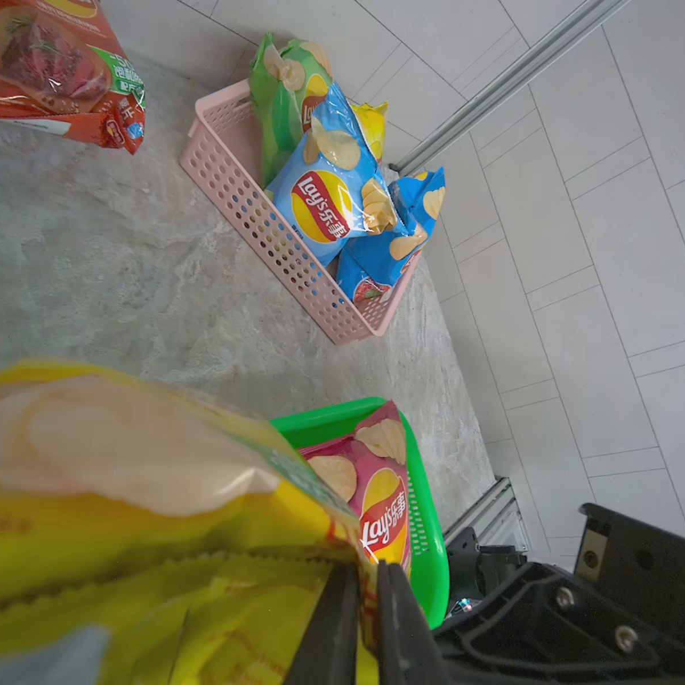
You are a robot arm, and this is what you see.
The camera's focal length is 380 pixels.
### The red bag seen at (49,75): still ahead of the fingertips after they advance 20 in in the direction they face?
No.

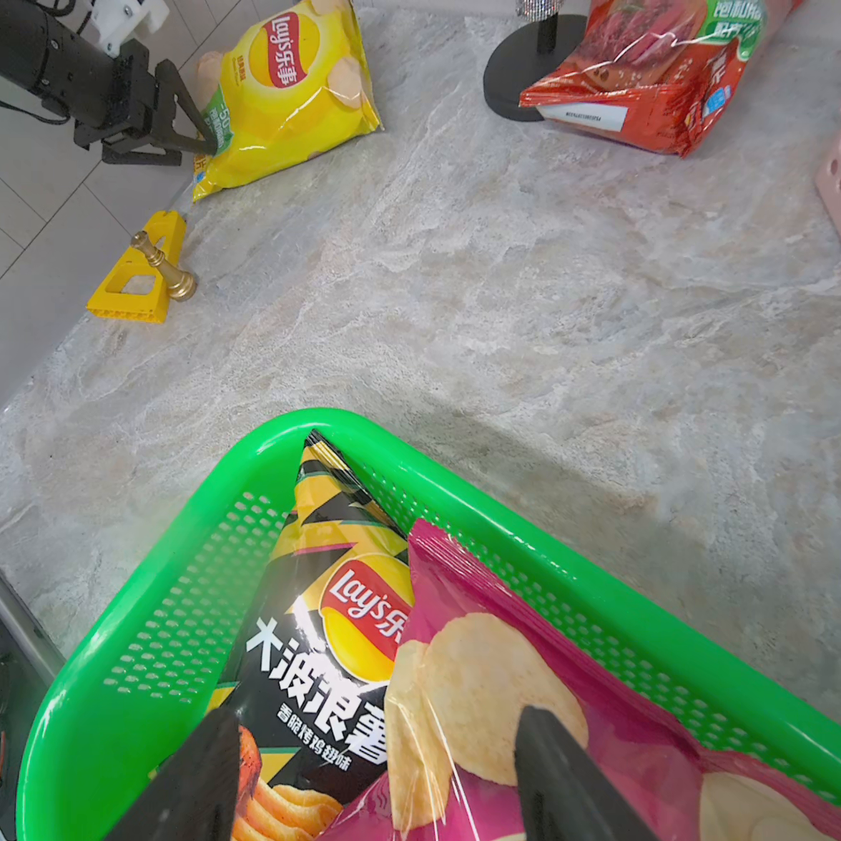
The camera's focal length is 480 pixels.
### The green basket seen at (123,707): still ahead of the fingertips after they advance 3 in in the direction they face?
Yes.

